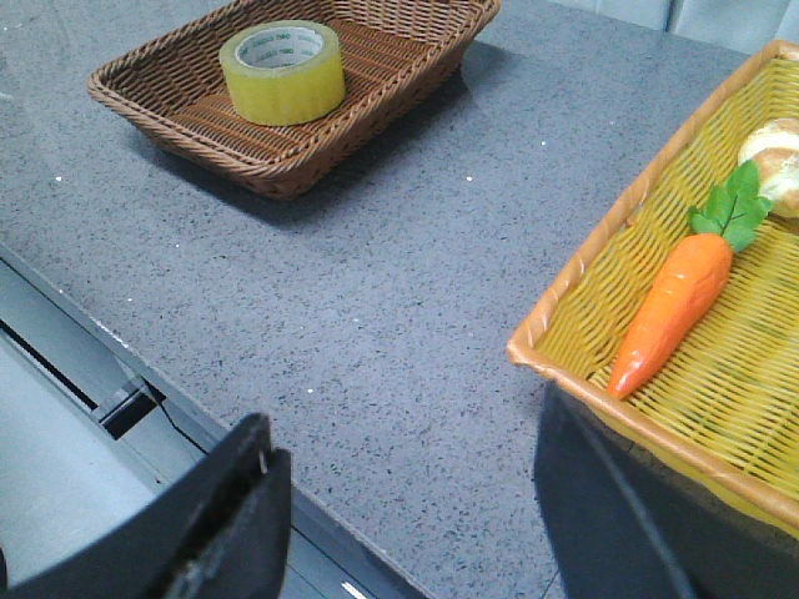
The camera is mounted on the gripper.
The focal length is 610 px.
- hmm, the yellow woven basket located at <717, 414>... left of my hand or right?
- right
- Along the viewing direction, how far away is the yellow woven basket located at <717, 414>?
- 36.1 centimetres
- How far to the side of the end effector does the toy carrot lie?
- right 18.1 centimetres
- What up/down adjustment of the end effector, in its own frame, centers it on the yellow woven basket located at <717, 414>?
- down 12.7 centimetres
